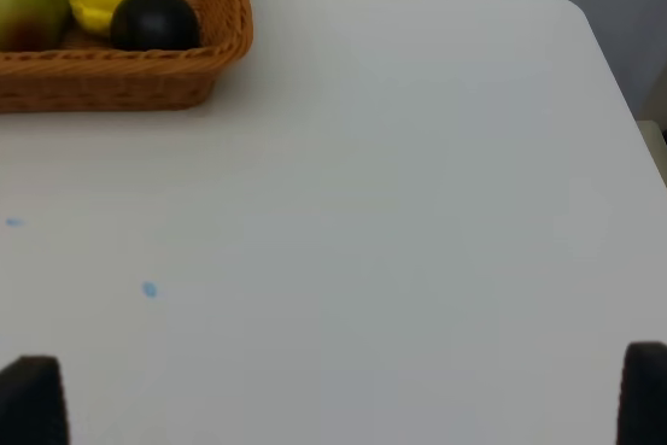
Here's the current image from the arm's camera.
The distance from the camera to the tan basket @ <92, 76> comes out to 18.9 inches.
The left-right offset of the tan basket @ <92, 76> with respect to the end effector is 6.0 inches to the left.
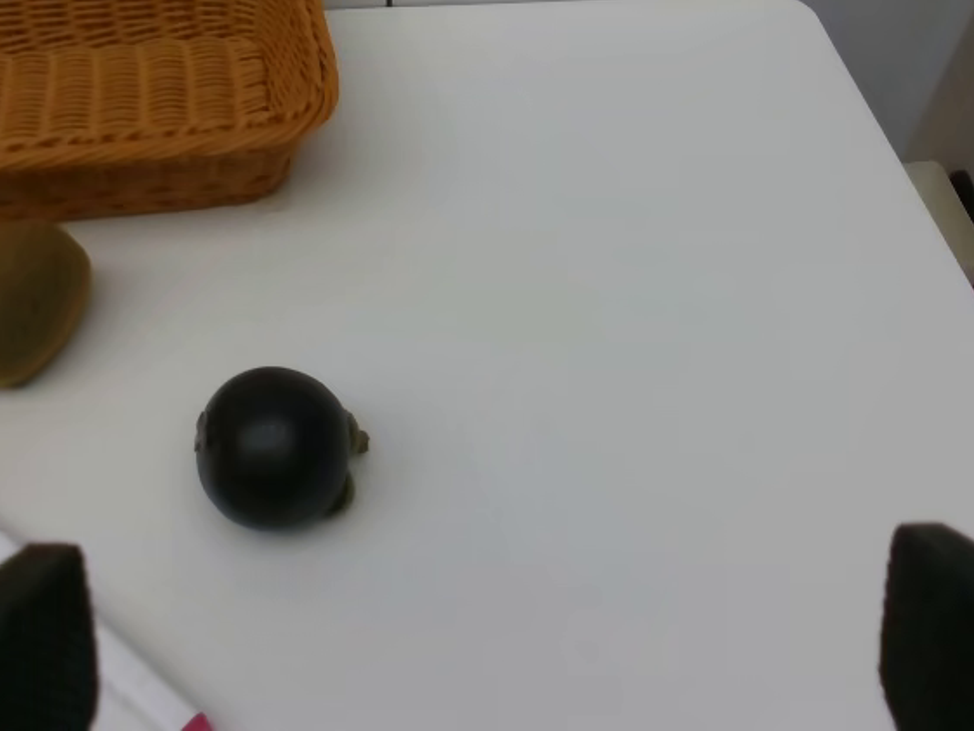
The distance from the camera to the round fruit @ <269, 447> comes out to 15.2 inches.
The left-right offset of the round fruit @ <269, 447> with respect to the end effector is 2.8 inches to the left.
